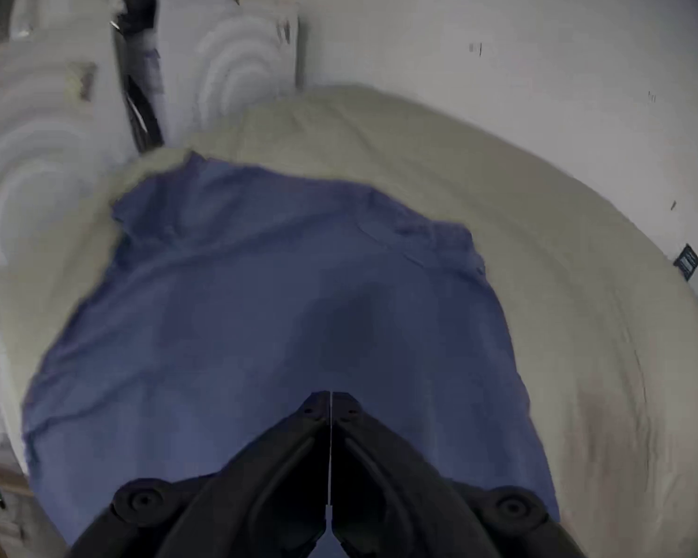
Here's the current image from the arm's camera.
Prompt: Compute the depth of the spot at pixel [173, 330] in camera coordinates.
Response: 16.5 centimeters

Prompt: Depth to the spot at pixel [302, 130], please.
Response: 36.4 centimeters

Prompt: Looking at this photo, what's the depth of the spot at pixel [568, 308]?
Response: 21.6 centimeters

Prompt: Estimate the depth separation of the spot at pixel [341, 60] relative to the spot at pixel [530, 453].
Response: 63.7 centimeters

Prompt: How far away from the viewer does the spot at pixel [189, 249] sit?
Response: 20.7 centimeters

